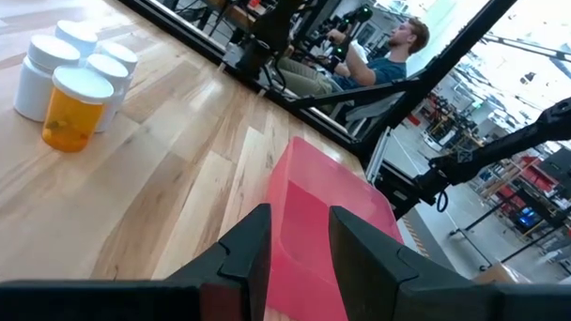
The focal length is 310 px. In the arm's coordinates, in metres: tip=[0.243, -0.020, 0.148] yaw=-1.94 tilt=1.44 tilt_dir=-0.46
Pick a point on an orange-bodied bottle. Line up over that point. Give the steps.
Orange-bodied bottle: at (70, 109)
Going straight down, the gripper lands: below the picture
Error right in the picture ≈ -0.149 m
Error up in the picture ≈ 0.160 m
Picture right, in the arm's axes = (cos(yaw), sin(yaw)) = (cos(-1.94), sin(-1.94)) = (-0.361, -0.933)
Picture up, in the arm's axes = (-sin(yaw), cos(yaw)) = (0.933, -0.361)
Move = error right × picture right + error up × picture up = -0.149 × (-0.361, -0.933) + 0.160 × (0.933, -0.361) = (0.203, 0.081) m
Goal = tip + move = (0.243, -0.020) + (0.203, 0.081) = (0.446, 0.061) m
Distance to move = √(0.203² + 0.081²) = 0.219 m
Lined up before the move (within 0.02 m)? 0.219 ≥ 0.02, so no
